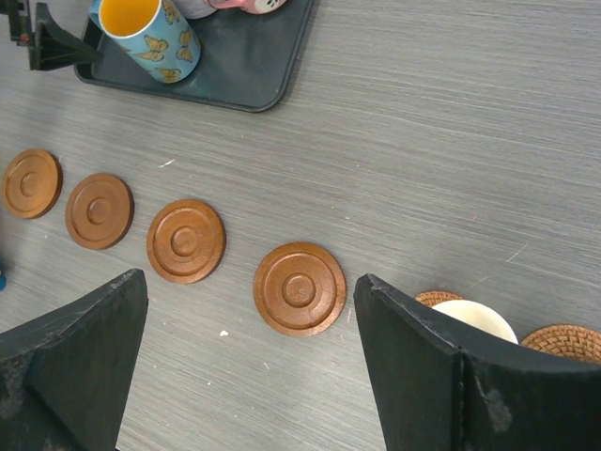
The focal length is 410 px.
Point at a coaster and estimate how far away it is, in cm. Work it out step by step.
Position in the image: (300, 282)
Opposite edges: (300, 242), (300, 335)
Span in pixels = 335 − 242 = 93 px
Actual span ≈ 10.7 cm
Distance from the camera = focal length × actual span ÷ span in pixels = 410 × 10.7 ÷ 93 = 47.2 cm
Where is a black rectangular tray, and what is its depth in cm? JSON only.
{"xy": [238, 77], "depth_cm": 54.6}
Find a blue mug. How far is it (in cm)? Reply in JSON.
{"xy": [145, 25], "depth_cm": 51.3}
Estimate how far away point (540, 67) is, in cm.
43.9
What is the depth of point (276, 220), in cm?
50.2
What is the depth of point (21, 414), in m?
0.07
